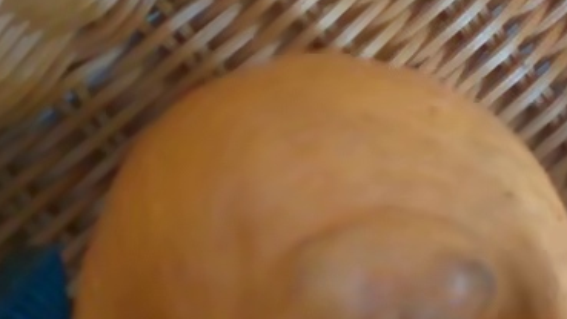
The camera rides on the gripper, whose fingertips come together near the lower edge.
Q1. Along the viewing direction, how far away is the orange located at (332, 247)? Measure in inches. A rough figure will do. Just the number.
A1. 4

